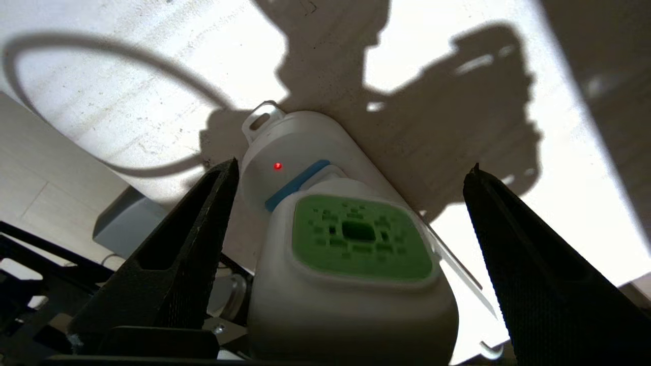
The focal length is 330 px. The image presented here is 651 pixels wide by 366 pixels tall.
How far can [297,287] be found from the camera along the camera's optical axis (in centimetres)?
7.4

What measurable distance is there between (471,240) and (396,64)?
11.5 cm

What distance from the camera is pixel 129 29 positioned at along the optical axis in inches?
5.26

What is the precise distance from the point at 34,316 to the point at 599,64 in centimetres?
49.6

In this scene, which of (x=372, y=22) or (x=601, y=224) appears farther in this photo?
(x=601, y=224)

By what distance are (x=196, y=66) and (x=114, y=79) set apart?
0.038 m

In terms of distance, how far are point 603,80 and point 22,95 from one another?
267 mm

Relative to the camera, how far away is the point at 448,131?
6.33 inches

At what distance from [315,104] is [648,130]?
169 millimetres

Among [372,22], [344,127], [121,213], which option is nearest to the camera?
[372,22]

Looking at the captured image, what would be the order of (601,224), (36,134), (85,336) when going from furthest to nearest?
1. (36,134)
2. (601,224)
3. (85,336)

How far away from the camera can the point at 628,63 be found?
0.488 feet

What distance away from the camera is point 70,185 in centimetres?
101.0

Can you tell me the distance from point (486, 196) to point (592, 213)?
12.9 centimetres

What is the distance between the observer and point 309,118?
14.5 cm

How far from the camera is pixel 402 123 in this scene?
0.519 feet

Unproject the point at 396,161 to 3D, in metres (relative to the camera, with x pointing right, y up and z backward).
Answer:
(0.037, 0.013, -0.169)

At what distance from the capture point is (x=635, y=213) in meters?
0.189

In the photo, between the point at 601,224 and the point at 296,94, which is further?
the point at 601,224

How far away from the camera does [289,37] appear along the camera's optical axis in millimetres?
137

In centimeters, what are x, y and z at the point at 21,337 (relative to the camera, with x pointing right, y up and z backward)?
(-31.2, -15.6, -33.7)

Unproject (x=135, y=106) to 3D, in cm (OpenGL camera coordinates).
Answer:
(-8.8, 3.7, -15.2)

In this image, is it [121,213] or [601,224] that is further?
[121,213]
